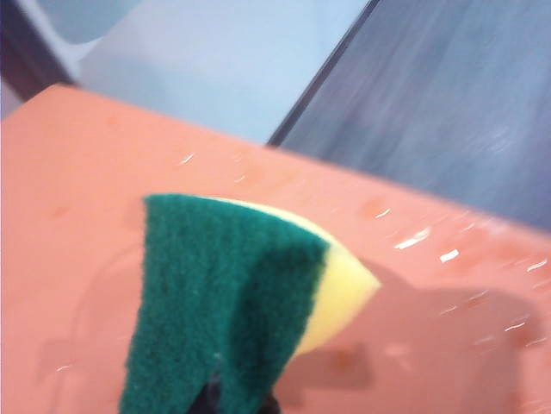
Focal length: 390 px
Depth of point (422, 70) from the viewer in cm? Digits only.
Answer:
127.9
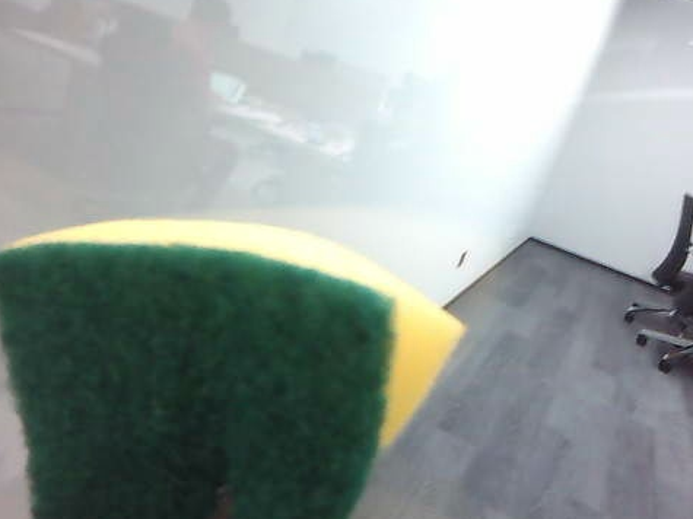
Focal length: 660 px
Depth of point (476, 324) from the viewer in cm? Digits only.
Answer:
359.9
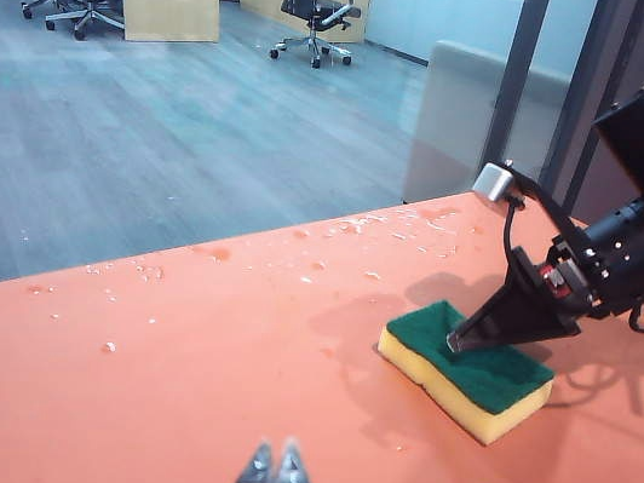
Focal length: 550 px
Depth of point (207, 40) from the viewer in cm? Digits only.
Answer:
437.0
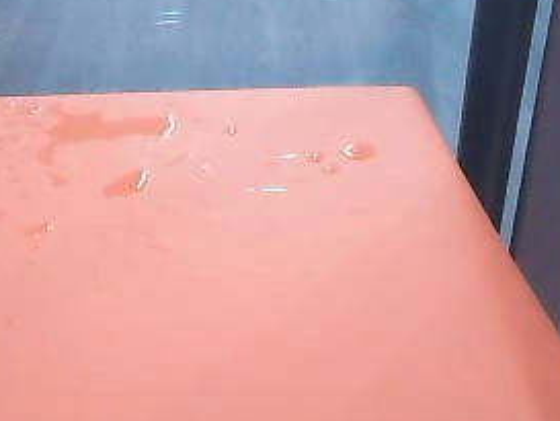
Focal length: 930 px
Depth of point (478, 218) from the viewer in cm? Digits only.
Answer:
40.6
